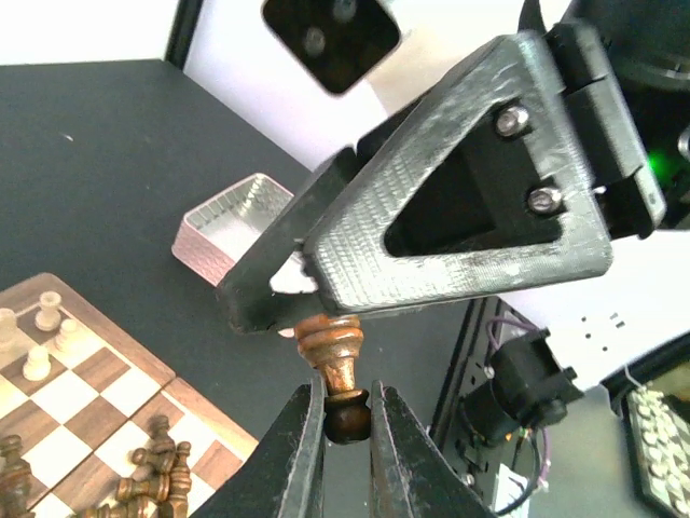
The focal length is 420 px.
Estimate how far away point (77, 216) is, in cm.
44.1
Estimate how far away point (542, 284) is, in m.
0.10
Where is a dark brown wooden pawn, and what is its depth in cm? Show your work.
Pixel: (154, 488)
Edge pixels: (118, 487), (168, 487)
Size in the image = 168 - 118 = 50 px
Physical size ~ 3.1 cm
Distance = focal length * physical size / size in the image = 420 * 3.1 / 50 = 26.0 cm
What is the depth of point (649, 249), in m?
0.65
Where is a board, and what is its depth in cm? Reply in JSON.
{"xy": [80, 420], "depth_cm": 29.5}
